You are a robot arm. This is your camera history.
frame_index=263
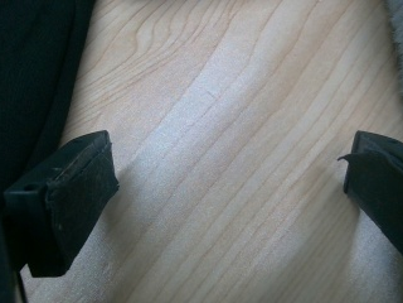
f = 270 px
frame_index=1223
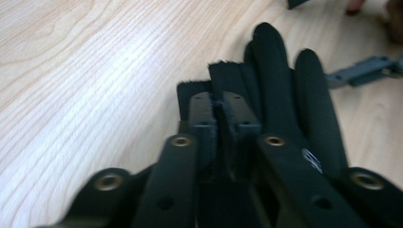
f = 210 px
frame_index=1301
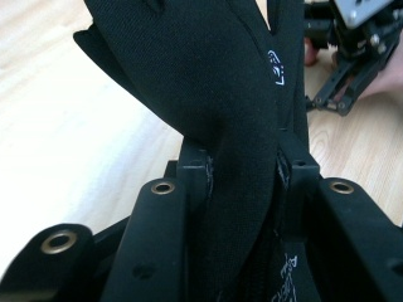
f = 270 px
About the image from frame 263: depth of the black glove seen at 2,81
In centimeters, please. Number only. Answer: 10.0
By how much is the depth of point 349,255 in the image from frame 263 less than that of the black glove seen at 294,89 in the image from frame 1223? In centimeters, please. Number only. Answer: 4.6
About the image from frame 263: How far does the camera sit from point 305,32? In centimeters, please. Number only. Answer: 12.8
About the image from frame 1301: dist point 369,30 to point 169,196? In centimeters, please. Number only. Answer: 22.7
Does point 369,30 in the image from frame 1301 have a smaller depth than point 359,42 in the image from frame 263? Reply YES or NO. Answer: NO
